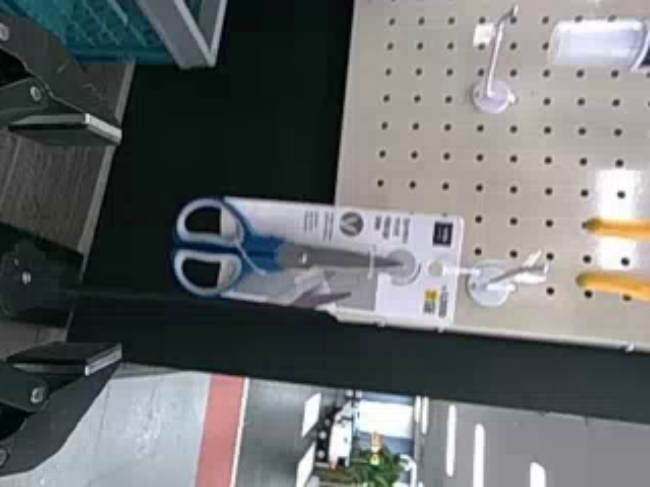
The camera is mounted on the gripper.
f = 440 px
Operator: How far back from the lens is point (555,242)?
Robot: Approximately 37.6 cm
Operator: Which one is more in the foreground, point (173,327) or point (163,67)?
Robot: Point (173,327)
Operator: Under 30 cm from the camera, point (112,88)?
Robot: Nope
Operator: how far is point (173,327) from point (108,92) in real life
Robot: Approximately 27.3 cm
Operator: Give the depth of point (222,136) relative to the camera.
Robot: Approximately 46.6 cm
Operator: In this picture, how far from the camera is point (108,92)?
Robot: Approximately 48.0 cm
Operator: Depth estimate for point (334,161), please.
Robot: Approximately 44.1 cm
